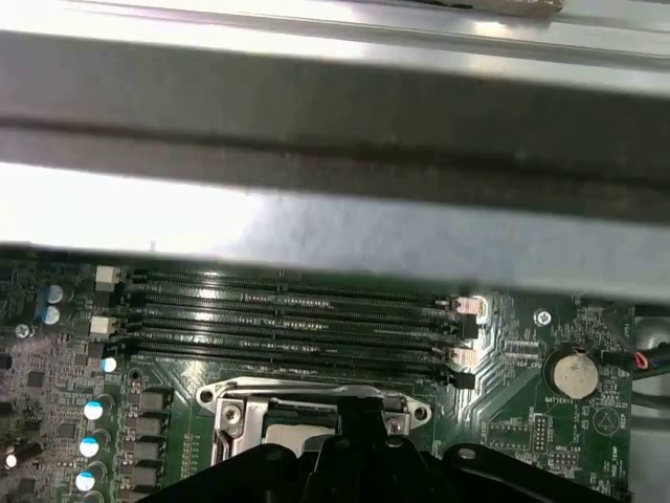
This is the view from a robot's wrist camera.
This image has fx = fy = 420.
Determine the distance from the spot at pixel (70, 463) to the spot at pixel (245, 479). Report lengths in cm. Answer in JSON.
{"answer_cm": 12.9}
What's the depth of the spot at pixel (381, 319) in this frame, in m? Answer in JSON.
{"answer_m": 0.183}
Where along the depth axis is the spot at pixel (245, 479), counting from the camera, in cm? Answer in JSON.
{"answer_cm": 9.5}
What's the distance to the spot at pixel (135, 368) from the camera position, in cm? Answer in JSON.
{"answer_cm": 18.0}
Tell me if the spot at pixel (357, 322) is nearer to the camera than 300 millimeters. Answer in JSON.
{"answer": true}
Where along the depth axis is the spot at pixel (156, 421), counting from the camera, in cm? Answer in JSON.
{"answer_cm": 17.2}
